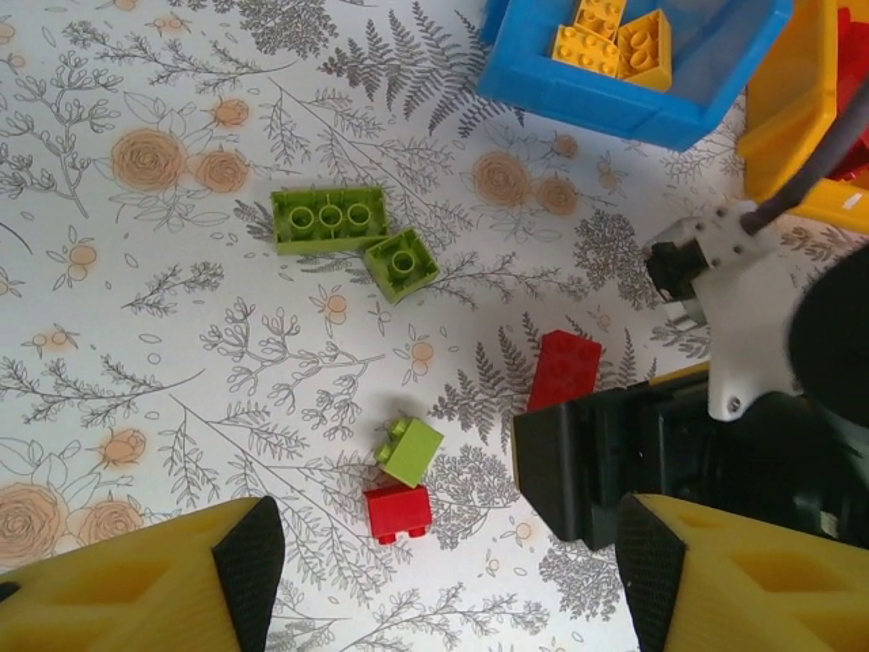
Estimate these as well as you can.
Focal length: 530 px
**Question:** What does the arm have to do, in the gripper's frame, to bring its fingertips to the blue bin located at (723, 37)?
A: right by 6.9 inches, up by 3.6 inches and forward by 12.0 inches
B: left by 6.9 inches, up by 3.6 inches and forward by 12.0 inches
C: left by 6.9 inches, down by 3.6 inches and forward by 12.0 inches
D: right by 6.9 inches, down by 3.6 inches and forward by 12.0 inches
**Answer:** A

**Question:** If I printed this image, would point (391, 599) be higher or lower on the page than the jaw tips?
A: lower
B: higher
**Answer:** A

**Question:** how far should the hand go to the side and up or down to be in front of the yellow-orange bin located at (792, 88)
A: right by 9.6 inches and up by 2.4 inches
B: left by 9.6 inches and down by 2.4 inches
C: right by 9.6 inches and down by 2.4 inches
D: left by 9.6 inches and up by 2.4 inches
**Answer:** A

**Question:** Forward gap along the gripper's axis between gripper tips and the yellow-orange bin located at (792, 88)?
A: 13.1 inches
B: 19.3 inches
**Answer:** A

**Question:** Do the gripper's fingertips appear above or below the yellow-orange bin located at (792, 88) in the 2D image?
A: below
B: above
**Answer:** A

